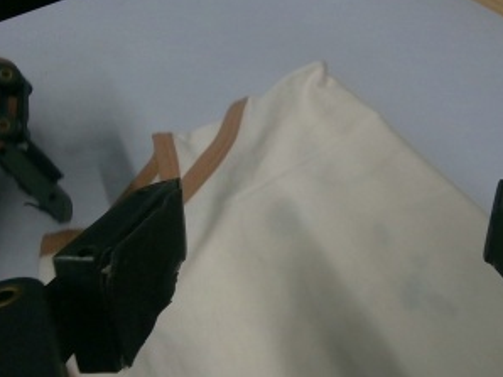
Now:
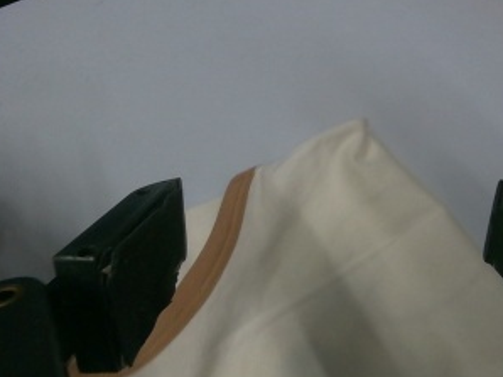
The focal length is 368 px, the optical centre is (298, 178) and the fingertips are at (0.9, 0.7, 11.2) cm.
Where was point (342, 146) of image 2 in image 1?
[309, 79]
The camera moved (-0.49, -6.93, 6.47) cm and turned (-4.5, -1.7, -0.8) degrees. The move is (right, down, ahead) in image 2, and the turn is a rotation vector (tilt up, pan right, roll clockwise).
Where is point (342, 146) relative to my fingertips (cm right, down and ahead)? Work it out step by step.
In image 1: (309, 79)
Lens distortion: small
With the camera's turn undone = (309, 79) rotated by (4.5, 1.7, 0.8) degrees = (322, 47)
Shift in y = 47 - 146 = -99 px
Pixels from centre = 47 - 178 = -131 px
Depth = (focal length · move down - pixels from centre · move ahead) / shift = (368 · (-6.93) - (-131) · 6.47) / (-99) = (-2550.24 - (-847.57)) / (-99) = -1702.67 / (-99) = 17.2 cm
Right of the camera = (x - centre x) · depth / focal length = (342 - 298) · 17.2 / 368 = 2.1 cm
Down from the camera = (y - centre y) · depth / focal length = (146 - 178) · 17.2 / 368 = -1.5 cm
Offset = (right, down, depth) - fingertips = (2.1, -1.5, 17.2) - (0.9, 0.7, 11.2) = (1.2, -2.2, 6.0) cm
Between the fingers? no
